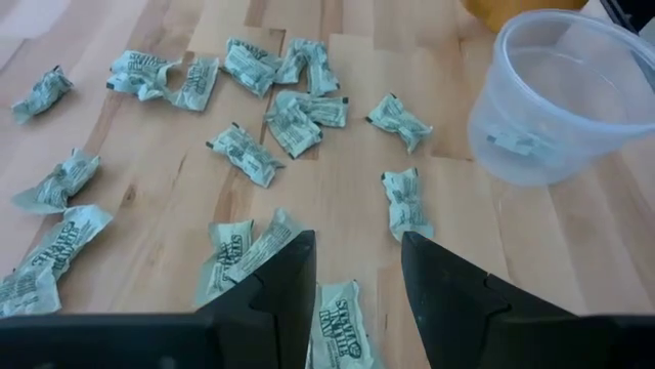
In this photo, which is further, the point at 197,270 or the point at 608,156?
the point at 608,156

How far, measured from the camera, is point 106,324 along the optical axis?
35mm

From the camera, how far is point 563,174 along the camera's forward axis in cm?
22.4

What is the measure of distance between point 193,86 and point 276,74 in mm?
69

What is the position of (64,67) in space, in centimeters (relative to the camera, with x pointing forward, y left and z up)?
(28.4, 23.0, 10.4)

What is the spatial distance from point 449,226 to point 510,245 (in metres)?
0.042

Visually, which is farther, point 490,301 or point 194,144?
point 194,144

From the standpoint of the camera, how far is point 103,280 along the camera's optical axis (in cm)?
19.7

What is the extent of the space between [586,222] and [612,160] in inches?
2.86

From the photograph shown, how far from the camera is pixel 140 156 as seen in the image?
243mm

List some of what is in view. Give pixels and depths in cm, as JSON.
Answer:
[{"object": "sachet", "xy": [338, 327], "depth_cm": 18.8}]

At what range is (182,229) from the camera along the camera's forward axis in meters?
0.217

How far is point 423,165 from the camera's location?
254 mm

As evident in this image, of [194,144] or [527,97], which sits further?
[194,144]

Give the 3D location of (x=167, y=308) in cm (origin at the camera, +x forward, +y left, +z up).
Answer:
(19.2, 9.5, -7.0)

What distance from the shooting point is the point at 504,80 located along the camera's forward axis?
19.3cm

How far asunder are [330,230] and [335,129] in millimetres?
87

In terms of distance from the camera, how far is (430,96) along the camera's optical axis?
0.960 feet
